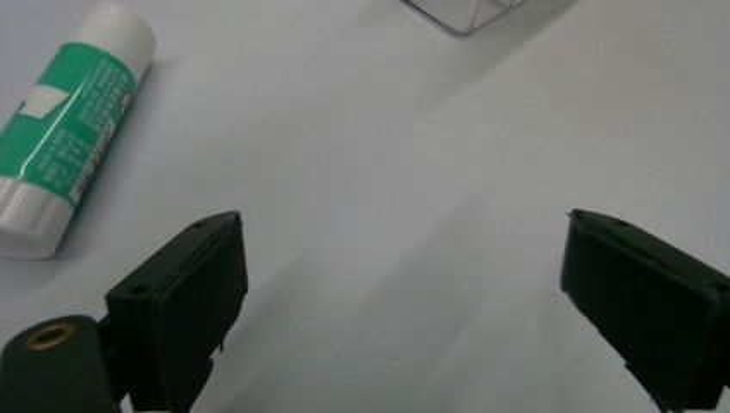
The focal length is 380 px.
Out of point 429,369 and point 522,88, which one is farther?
point 522,88

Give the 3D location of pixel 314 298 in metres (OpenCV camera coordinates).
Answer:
(-0.016, 0.029, 0.119)

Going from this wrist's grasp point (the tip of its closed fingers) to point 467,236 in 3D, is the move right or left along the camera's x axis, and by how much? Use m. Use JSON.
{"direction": "right", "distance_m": 0.027}

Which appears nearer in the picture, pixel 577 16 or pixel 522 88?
pixel 522 88

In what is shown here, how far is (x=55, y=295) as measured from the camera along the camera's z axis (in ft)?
0.368

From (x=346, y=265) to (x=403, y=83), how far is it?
0.094 metres

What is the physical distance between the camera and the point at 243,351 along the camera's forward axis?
0.109 metres

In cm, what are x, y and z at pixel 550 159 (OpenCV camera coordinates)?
(7.9, -2.0, 15.8)

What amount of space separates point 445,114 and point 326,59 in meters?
0.062

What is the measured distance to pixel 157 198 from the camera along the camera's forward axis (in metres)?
0.132

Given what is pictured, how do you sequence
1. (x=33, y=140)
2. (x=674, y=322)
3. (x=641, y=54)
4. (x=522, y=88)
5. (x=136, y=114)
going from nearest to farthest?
(x=674, y=322)
(x=33, y=140)
(x=136, y=114)
(x=522, y=88)
(x=641, y=54)

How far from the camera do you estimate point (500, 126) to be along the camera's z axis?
16.5cm

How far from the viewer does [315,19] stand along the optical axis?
19.1 centimetres

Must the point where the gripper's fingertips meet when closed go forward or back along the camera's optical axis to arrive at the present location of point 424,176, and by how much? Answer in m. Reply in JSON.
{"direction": "forward", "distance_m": 0.034}

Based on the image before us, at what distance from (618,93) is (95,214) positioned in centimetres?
23.4

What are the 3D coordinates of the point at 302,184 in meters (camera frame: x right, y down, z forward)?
(-0.024, -0.008, 0.140)

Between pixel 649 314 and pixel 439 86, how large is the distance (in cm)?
13.2

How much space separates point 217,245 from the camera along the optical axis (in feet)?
0.250

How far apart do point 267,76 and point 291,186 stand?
0.197ft

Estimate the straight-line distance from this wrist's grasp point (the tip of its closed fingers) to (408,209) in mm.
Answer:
27

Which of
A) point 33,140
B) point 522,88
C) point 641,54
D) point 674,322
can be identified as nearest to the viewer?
point 674,322

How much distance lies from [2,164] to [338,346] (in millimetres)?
110

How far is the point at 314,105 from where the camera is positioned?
0.528 feet

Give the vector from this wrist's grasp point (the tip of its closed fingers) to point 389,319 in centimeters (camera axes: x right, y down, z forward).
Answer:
(-0.2, 2.8, 0.5)

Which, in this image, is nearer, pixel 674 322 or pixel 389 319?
pixel 674 322

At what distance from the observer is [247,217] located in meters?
0.131

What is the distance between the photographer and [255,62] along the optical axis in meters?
0.171
